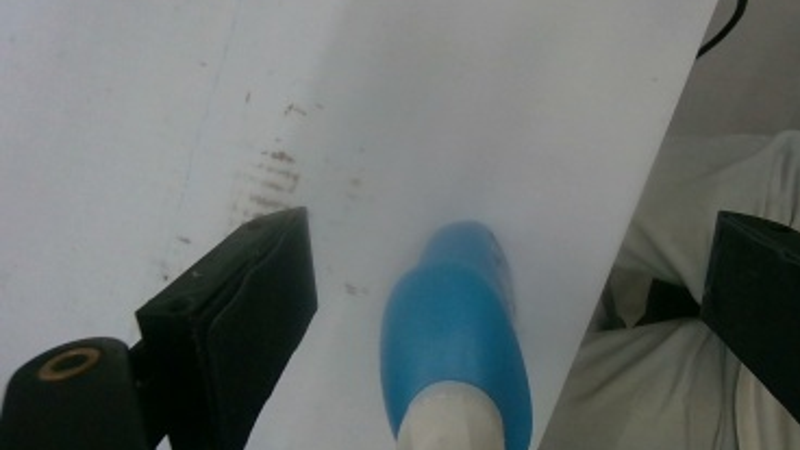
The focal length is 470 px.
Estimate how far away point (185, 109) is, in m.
0.329
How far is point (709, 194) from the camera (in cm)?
43.1
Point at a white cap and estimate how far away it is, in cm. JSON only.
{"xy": [453, 420], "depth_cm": 13.9}
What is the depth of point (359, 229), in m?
0.328
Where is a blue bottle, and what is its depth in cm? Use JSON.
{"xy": [453, 366], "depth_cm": 15.9}
